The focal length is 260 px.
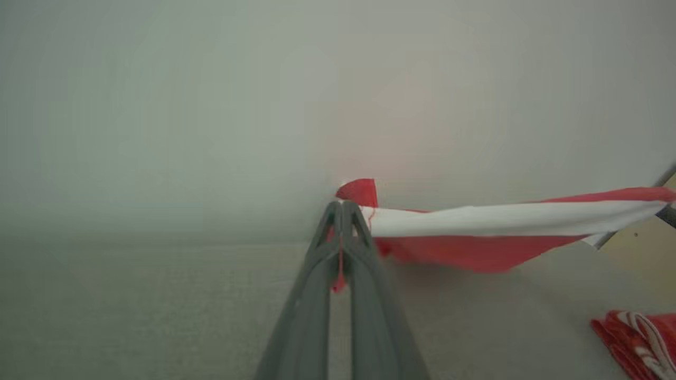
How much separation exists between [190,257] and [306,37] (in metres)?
0.25

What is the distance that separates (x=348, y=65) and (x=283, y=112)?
3.80 inches

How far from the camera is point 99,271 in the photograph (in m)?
0.19

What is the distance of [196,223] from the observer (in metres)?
0.37

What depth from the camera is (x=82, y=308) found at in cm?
16.6

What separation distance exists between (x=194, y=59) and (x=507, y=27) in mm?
397

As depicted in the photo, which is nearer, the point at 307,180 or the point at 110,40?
the point at 110,40

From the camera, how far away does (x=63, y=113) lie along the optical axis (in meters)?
0.25

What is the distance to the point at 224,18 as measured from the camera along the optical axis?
24.9cm

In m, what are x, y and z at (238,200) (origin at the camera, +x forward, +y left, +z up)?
(0.368, 0.139, -0.026)

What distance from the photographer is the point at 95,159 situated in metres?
0.28

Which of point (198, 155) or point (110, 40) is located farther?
point (198, 155)

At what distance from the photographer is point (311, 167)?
0.37 metres

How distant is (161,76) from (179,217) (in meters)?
0.19

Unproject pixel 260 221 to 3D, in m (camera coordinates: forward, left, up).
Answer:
(0.399, 0.117, -0.060)

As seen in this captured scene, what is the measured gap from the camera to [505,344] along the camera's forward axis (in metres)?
0.22

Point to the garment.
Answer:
(475, 231)
